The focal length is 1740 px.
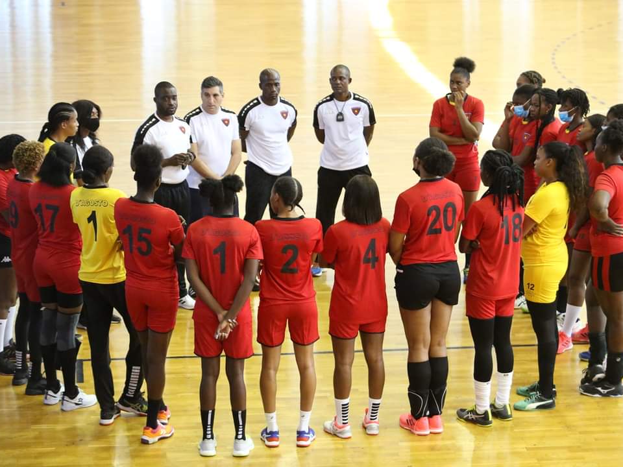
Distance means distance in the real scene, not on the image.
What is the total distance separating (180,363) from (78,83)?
1757 cm

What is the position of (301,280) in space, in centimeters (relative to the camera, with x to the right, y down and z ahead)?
(-6, 28, 1022)

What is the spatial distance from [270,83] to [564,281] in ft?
12.1

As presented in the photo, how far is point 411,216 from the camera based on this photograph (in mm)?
10293

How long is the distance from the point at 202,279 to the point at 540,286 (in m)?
2.39

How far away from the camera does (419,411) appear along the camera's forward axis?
11.0 metres

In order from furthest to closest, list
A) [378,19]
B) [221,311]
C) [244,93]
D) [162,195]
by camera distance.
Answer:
1. [378,19]
2. [244,93]
3. [162,195]
4. [221,311]

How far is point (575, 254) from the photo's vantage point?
41.9 ft

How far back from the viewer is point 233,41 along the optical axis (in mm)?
35325

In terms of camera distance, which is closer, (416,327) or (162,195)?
(416,327)

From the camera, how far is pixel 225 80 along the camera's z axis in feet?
99.5

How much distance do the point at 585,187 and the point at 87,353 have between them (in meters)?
4.34

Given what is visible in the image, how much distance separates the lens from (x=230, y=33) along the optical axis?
36.5 metres

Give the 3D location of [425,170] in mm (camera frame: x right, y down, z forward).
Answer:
(681, -375, 10378)

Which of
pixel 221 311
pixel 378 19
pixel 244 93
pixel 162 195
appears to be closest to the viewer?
pixel 221 311

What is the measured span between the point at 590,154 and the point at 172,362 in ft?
11.4

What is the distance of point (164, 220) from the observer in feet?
32.9

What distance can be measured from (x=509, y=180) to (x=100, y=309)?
2697mm

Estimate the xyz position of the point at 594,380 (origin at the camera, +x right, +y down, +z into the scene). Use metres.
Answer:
(1.99, 1.03, 12.16)

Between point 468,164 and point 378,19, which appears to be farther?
point 378,19

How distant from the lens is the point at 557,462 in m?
10.4

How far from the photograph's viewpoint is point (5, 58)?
32.9 metres

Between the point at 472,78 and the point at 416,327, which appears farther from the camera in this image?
the point at 472,78
